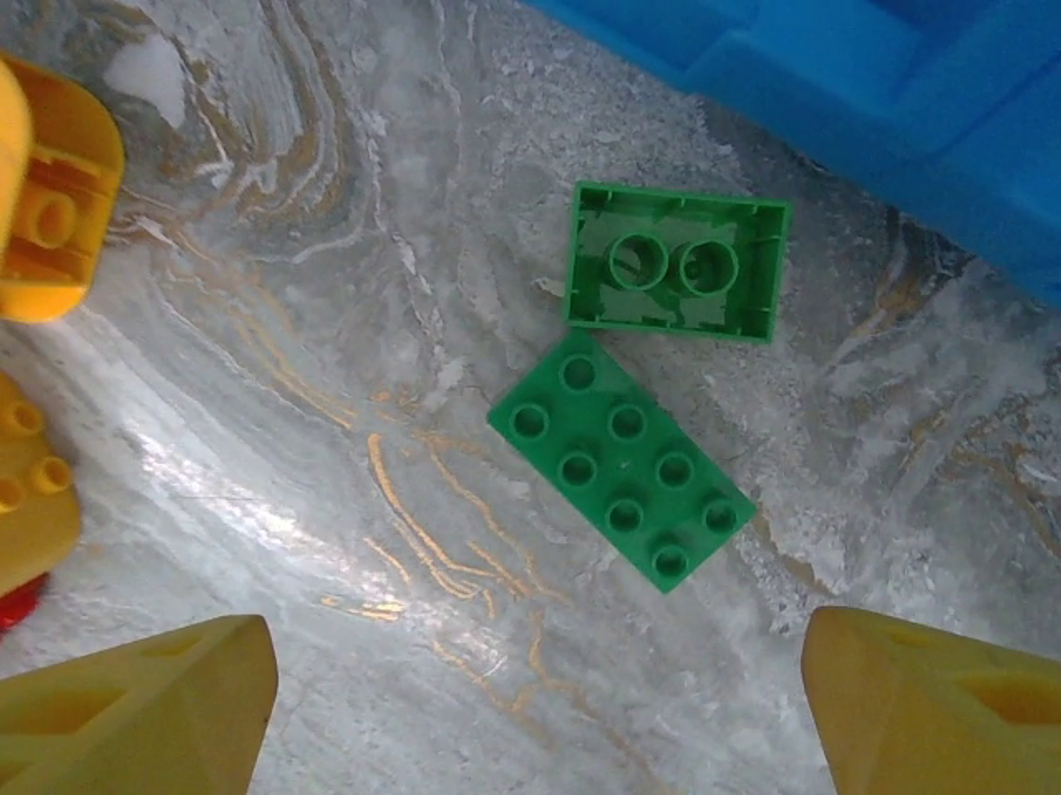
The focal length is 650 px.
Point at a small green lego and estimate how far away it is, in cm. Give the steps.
Pixel: (576, 418)
Edges: (532, 371), (712, 552)
Apparent size = sqrt((712 - 532)**2 + (552 - 371)**2) = 255 px
Physical size ~ 6.3 cm
Depth = focal length * physical size / apparent size = 650 * 6.3 / 255 = 16.1 cm
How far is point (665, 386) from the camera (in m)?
0.171
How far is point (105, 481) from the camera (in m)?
0.177
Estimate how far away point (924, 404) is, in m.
0.171
